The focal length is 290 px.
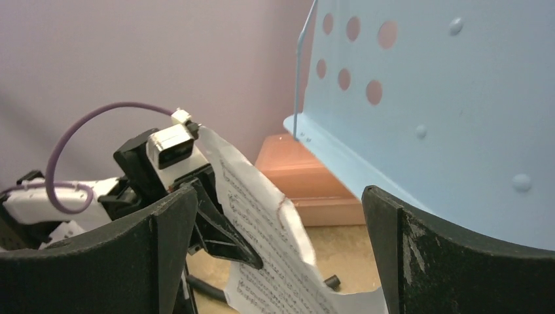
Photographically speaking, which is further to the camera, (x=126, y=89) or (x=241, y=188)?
(x=126, y=89)

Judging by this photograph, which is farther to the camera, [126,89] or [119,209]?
[126,89]

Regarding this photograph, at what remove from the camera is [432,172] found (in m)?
0.186

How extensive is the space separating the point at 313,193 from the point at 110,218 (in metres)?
0.449

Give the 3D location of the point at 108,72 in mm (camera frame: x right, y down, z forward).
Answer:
(-444, -226, 716)

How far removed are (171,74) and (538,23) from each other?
72.8 cm

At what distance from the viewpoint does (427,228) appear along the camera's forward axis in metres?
0.087

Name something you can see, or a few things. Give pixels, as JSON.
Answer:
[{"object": "page", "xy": [275, 242]}]

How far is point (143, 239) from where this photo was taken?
3.59 inches

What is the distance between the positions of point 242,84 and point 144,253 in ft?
2.446

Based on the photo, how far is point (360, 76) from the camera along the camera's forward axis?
0.783ft

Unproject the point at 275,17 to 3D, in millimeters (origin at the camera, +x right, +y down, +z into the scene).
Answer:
(-20, -381, 750)

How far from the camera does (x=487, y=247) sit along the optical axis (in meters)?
0.068

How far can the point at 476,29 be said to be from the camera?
15.1 centimetres

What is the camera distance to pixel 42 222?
18.86 inches

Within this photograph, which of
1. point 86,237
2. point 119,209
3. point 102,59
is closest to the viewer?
point 86,237

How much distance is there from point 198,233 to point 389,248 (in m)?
0.266

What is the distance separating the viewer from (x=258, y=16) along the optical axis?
28.89 inches
